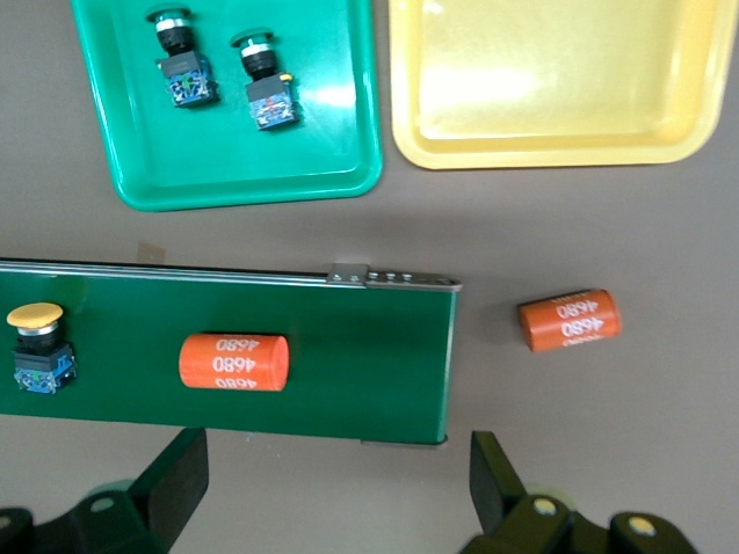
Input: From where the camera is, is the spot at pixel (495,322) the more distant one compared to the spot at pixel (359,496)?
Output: no
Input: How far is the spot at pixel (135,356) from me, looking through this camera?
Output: approx. 41.2 cm
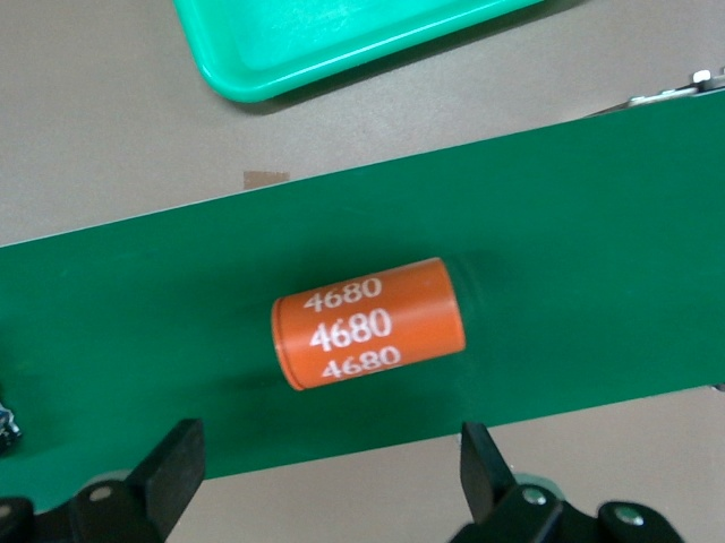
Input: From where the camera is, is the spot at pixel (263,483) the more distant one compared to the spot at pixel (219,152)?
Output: yes
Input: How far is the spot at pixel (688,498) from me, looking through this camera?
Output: approx. 32.2 cm
